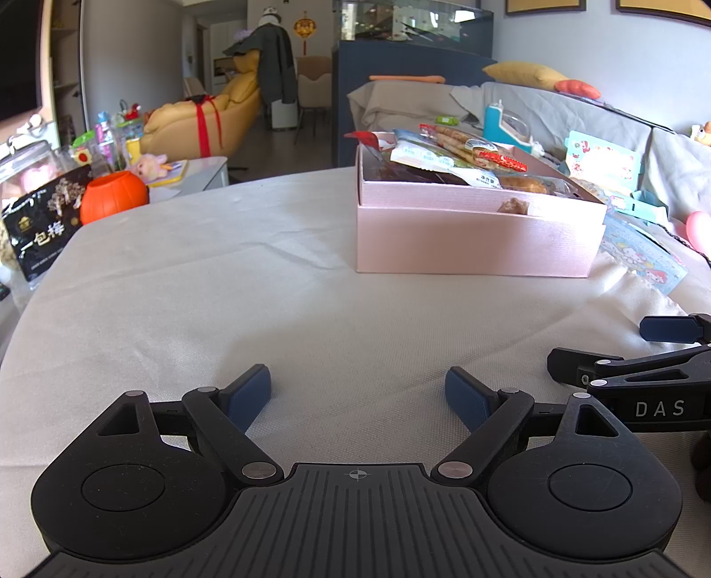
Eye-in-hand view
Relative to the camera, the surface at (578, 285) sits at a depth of 22.5 cm.
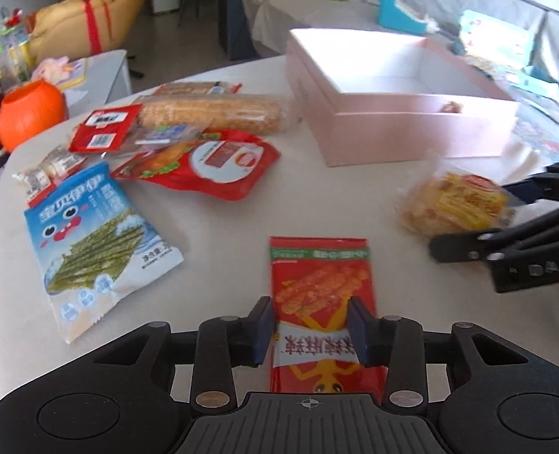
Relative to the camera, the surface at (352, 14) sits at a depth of 103.1 cm.
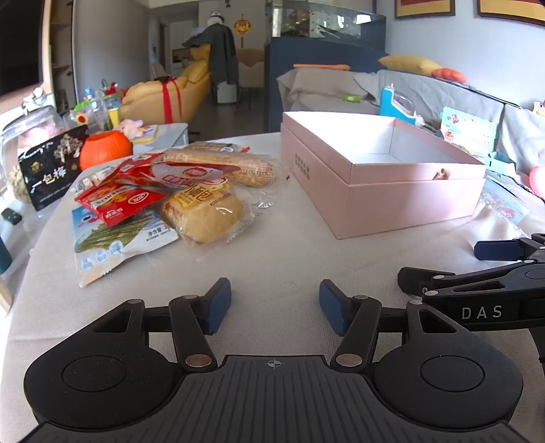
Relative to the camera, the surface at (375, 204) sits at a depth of 19.8 cm.
